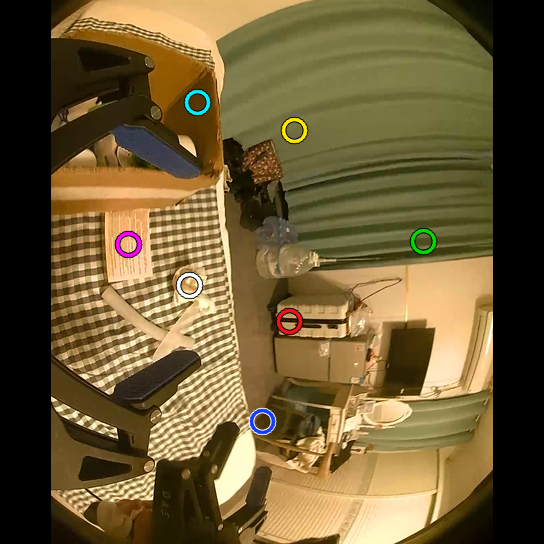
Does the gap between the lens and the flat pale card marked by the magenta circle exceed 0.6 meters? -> nope
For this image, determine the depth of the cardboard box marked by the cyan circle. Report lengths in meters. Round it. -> roughly 0.25 meters
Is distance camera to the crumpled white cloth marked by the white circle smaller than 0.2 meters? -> nope
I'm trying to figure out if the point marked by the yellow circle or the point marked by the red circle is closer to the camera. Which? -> the point marked by the yellow circle
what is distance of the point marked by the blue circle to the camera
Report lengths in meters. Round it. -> roughly 1.49 meters
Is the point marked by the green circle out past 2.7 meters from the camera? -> nope
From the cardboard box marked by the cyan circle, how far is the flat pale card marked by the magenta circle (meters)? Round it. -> roughly 0.24 meters
